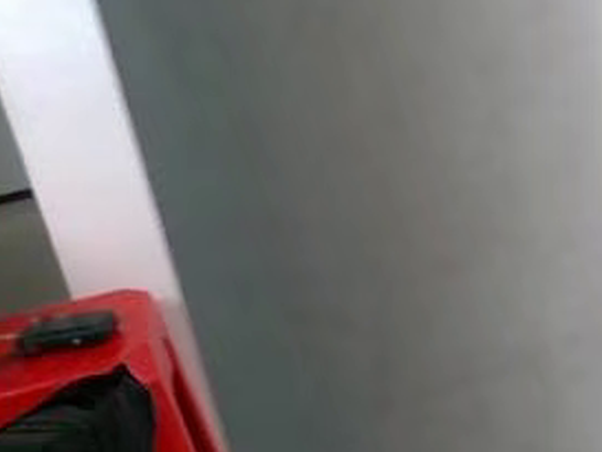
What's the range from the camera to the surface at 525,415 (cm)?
6.9
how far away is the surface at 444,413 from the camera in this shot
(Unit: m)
0.068
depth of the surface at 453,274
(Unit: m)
0.065
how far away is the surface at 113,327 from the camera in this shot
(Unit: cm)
115.4
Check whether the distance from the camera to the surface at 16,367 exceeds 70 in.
No.
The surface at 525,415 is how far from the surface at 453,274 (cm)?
1.4
